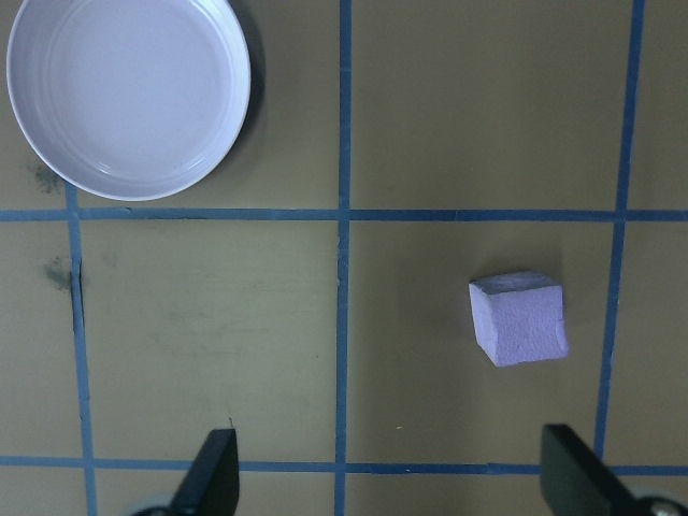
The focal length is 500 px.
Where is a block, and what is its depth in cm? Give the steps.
Position in the image: (517, 306)
Edges: (474, 324), (563, 311)
Span in pixels = sqrt((563 - 474)**2 + (324 - 311)**2) = 90 px
Actual span ~ 7.4 cm
Distance from the camera = focal length * actual span / span in pixels = 500 * 7.4 / 90 = 41.1 cm
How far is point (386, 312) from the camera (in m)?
0.446
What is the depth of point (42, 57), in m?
0.409
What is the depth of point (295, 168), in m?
0.429
